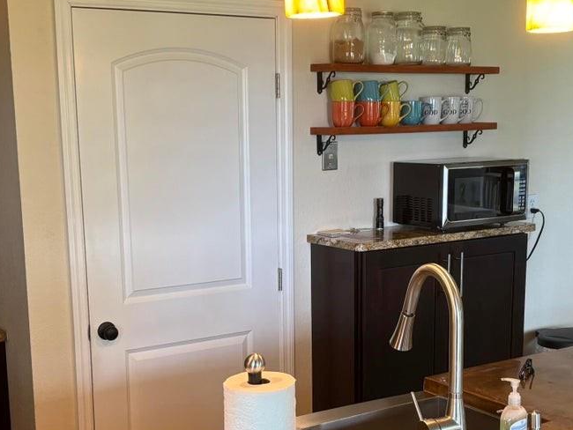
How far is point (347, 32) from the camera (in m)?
3.48
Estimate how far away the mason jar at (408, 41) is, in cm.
369.8
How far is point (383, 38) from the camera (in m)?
3.57
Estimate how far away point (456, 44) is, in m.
3.82
